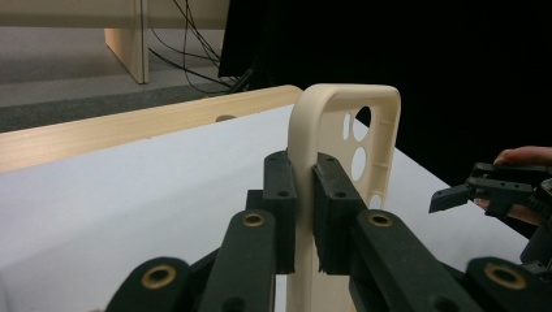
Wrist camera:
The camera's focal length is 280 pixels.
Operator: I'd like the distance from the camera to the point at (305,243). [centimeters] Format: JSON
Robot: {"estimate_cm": 10}
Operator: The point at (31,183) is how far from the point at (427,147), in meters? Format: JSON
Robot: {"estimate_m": 1.03}
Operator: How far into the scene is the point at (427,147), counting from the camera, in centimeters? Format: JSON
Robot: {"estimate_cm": 97}
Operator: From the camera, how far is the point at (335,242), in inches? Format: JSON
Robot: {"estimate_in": 3}
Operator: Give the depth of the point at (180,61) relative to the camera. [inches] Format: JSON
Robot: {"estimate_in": 79}
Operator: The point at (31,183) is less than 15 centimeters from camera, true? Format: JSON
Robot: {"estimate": false}
